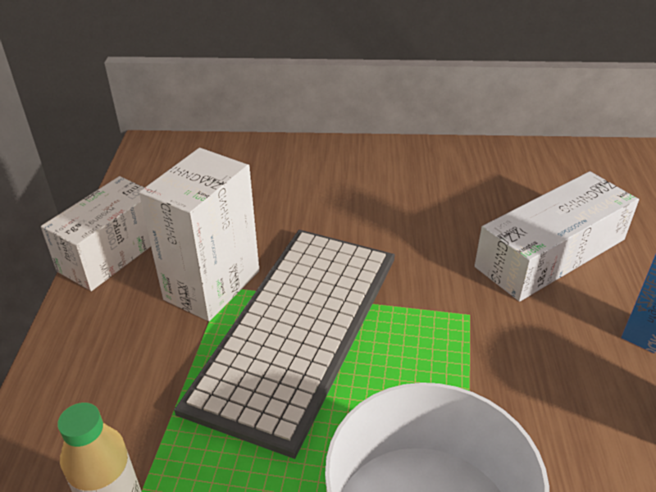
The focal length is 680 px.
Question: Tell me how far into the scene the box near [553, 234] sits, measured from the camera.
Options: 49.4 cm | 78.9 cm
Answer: 78.9 cm

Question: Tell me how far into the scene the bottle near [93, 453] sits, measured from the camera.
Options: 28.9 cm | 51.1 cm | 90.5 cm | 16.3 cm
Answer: 51.1 cm

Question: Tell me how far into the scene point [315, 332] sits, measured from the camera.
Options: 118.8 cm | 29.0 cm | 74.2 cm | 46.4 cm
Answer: 74.2 cm

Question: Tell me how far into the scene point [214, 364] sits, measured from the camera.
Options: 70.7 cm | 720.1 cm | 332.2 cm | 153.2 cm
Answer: 70.7 cm

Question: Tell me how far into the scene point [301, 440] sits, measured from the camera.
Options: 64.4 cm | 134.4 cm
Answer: 64.4 cm

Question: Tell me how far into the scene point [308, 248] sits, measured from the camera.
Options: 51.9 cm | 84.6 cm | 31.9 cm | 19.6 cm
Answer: 84.6 cm

